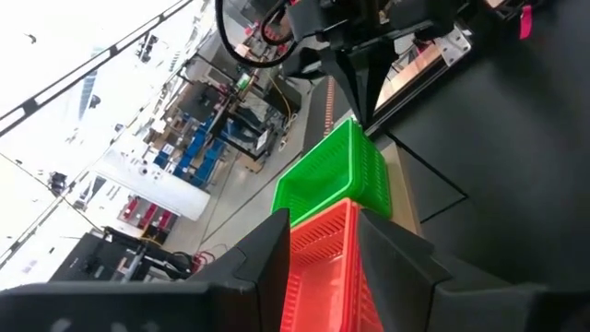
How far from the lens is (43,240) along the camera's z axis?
3.666 meters

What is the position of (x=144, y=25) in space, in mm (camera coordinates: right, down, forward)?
(-1848, -1724, 3561)

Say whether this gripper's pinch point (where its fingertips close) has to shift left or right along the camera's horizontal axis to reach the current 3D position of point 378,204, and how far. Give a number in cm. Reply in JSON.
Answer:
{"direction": "right", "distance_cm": 7.1}

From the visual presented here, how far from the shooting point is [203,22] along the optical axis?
4450 millimetres

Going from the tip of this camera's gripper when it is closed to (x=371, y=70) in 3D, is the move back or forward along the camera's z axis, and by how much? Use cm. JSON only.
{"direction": "forward", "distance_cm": 20.2}

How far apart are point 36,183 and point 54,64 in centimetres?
160.8

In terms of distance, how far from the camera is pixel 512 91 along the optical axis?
1.490 ft

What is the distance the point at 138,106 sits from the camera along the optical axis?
4.271 metres

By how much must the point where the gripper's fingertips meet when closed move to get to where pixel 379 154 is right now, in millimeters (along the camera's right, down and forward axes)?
(88, -36, 247)

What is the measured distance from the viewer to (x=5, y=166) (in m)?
3.298

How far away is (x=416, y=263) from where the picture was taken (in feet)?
0.214

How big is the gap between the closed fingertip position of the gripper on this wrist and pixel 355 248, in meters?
0.143

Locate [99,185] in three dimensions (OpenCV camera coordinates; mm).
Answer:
(-2796, 245, 4165)

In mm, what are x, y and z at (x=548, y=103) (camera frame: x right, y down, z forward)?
(337, -87, 395)

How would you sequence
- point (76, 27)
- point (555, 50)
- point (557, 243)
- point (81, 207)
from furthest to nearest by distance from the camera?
point (81, 207) > point (76, 27) > point (555, 50) > point (557, 243)

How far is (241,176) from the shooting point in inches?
194.46

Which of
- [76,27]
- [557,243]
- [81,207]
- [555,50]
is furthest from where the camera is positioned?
[81,207]

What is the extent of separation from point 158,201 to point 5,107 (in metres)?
2.544

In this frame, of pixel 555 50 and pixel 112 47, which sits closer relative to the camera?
pixel 555 50

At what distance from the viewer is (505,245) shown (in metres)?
0.348

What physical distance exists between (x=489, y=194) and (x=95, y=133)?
468.9cm

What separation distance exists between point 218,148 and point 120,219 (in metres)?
1.823

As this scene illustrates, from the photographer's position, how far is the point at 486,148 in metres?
0.441

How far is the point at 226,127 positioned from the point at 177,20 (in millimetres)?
1688

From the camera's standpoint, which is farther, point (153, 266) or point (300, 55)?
point (153, 266)

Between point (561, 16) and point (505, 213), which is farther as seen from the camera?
point (561, 16)

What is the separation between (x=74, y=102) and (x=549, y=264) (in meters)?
4.623
